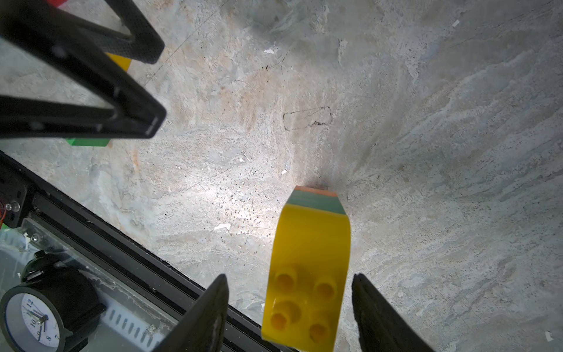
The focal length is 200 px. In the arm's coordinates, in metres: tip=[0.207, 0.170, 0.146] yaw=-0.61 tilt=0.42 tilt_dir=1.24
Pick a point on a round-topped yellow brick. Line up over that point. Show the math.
Round-topped yellow brick: pixel (309, 259)
Going straight down, the gripper lands at: (287, 286)
Gap right in the image ≈ 0.010 m
Gap up in the image ≈ 0.017 m
Image right, in the arm's axes = (cos(yaw), sin(yaw)) = (cos(-0.61), sin(-0.61)) = (0.820, -0.573)
Image up, in the arm's axes = (-sin(yaw), cos(yaw)) = (0.573, 0.820)
Move = gap right × image right + gap up × image up = 0.010 × (0.820, -0.573) + 0.017 × (0.573, 0.820) = (0.018, 0.008) m
New position = tip + move = (0.207, 0.170) + (0.018, 0.008) = (0.225, 0.178) m
Length of the move = √(0.018² + 0.008²) = 0.01970 m
Lined up already (within 0.02 m)? 0.01970 < 0.02, so yes
